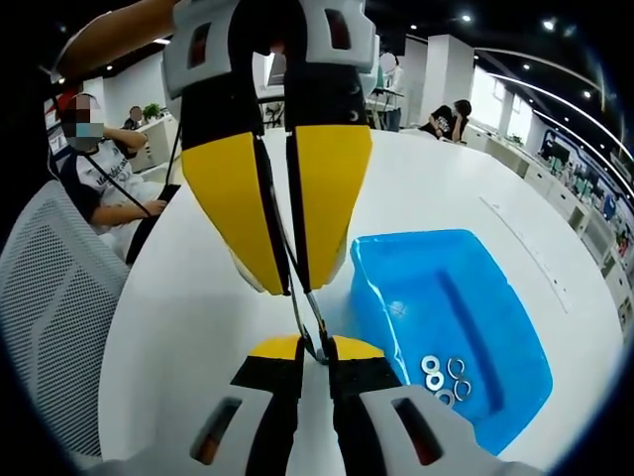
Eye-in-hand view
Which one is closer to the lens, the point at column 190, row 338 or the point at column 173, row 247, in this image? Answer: point at column 190, row 338
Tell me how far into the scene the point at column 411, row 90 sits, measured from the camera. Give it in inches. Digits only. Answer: 120.2
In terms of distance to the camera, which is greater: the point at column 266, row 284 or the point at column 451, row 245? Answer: point at column 451, row 245
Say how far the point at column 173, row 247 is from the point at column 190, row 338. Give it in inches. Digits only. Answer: 4.7
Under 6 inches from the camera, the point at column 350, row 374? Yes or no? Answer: Yes.
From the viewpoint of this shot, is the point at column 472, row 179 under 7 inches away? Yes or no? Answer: No.
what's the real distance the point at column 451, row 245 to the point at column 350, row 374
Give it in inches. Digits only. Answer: 5.8
